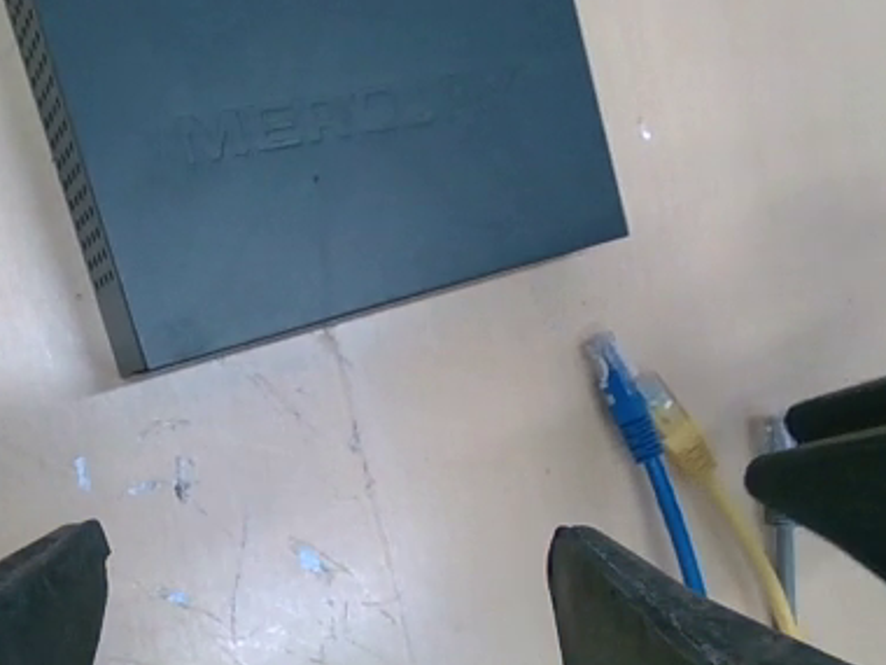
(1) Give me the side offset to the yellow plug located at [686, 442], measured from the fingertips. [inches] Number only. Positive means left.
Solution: -4.6
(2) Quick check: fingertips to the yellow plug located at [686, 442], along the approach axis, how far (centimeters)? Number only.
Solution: 11.6
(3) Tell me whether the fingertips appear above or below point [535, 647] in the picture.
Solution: above
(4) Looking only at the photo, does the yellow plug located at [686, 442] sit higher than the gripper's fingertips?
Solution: yes
